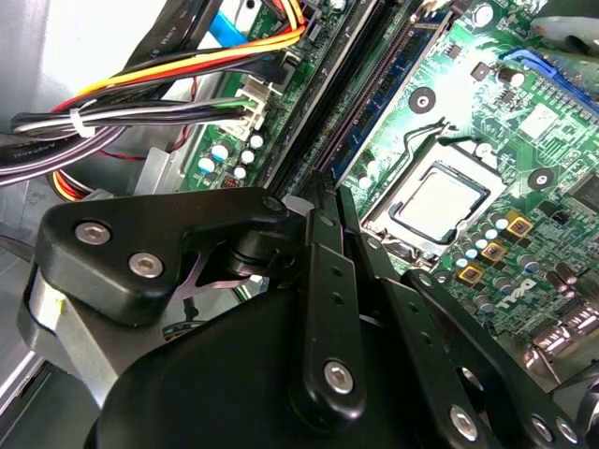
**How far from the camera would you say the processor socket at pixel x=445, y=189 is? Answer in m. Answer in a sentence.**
Seen from the camera, the processor socket at pixel x=445, y=189 lies at a depth of 0.182 metres.

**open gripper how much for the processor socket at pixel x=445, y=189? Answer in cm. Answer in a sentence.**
The estimated width of the processor socket at pixel x=445, y=189 is 5.7 centimetres.

